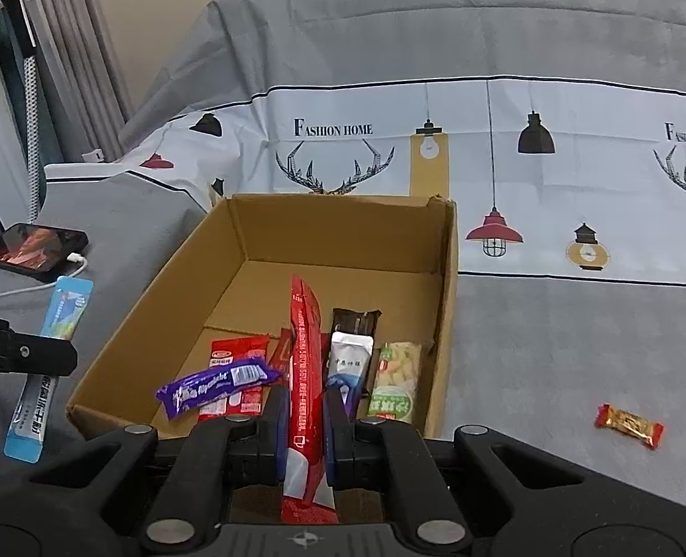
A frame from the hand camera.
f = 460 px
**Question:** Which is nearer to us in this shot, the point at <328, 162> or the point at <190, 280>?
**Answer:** point at <190, 280>

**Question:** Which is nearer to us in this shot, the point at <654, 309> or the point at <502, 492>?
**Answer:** point at <502, 492>

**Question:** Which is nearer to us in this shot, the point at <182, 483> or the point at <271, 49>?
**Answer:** point at <182, 483>

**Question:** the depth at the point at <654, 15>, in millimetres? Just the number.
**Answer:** 532

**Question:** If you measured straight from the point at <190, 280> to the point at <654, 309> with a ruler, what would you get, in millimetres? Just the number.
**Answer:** 564

